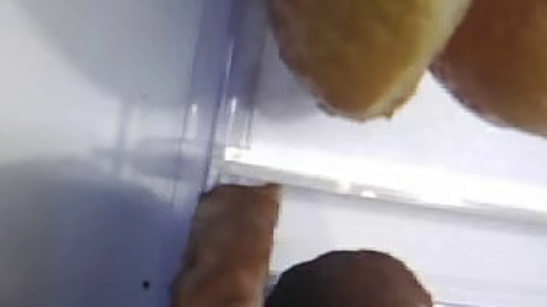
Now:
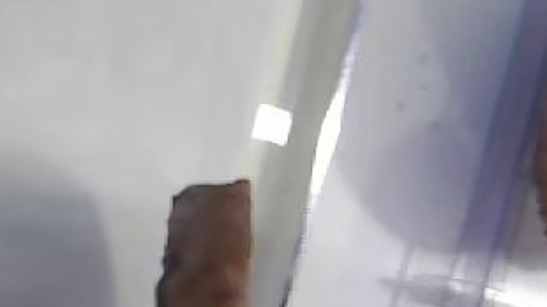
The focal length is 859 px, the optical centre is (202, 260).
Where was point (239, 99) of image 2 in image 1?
out of view
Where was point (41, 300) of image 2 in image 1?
out of view
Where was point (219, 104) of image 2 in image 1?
out of view
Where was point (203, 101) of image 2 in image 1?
out of view
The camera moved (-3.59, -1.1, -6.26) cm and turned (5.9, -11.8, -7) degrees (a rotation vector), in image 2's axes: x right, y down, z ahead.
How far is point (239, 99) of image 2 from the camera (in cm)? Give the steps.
Match in image 1: out of view, so can't triangulate
Estimated depth ≈ 25.8 cm
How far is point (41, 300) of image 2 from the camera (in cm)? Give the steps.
Match in image 1: out of view, so can't triangulate
Estimated depth ≈ 26.6 cm
